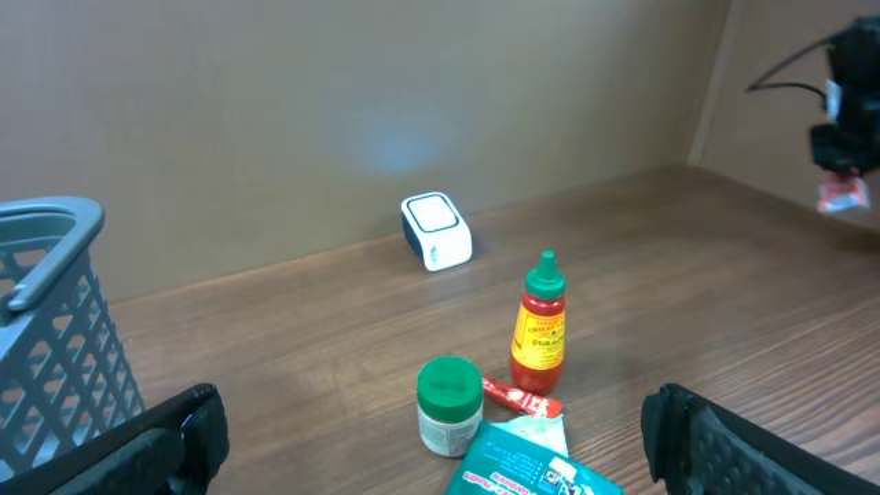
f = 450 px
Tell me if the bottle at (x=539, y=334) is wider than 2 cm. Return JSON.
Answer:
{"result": true}
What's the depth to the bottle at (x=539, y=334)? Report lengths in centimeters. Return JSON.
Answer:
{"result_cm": 47.1}
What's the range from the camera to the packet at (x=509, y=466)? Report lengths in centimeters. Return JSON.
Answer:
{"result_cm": 39.4}
